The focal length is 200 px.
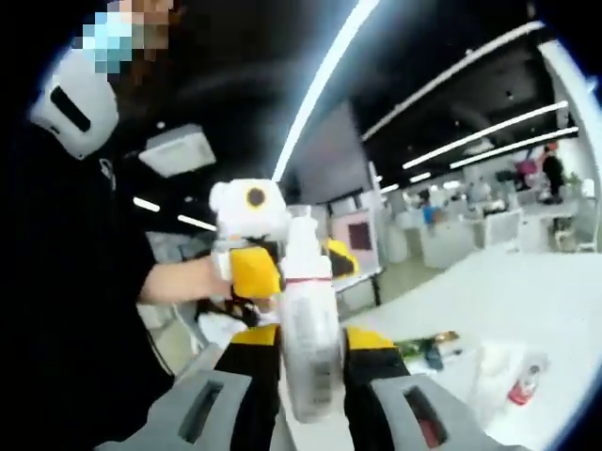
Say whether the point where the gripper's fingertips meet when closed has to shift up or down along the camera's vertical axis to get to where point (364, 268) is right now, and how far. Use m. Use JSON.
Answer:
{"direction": "down", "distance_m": 0.081}

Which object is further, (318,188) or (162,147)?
(162,147)

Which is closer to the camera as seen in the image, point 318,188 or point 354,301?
point 318,188

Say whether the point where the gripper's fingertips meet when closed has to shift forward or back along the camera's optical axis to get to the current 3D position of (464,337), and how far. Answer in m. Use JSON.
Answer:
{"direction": "forward", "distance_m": 0.212}

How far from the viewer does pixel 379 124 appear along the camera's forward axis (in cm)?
303.5

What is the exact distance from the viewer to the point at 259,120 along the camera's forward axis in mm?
2338

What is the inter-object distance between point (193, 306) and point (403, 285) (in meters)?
2.497

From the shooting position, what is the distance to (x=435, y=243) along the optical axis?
2532 mm

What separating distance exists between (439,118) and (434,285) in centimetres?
358.9

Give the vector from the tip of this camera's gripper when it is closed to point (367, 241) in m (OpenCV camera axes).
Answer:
(0.203, -0.032, 0.642)

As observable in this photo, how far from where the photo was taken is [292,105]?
2.221 metres

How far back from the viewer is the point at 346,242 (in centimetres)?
92.3

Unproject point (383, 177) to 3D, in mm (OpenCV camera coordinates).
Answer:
(1751, -1449, 4626)

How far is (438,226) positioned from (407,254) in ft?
3.571

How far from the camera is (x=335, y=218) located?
3.250 ft

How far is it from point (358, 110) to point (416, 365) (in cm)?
331.9

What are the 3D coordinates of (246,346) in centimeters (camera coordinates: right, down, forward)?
(-3.1, 5.1, 7.8)

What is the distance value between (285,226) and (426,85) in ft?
10.389

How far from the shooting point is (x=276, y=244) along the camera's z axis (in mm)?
203

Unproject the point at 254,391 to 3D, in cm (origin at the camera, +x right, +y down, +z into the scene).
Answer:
(-2.0, 5.4, 5.1)

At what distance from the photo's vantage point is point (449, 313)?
0.476 meters

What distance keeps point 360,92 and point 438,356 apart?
9.929 ft

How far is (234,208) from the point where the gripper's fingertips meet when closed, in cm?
13.6

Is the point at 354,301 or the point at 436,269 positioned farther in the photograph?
the point at 436,269

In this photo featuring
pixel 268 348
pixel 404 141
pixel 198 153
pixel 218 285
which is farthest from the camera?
pixel 404 141

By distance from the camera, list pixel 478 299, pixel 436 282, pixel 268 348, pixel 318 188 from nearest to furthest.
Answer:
pixel 268 348 → pixel 478 299 → pixel 436 282 → pixel 318 188

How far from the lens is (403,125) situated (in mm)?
3040
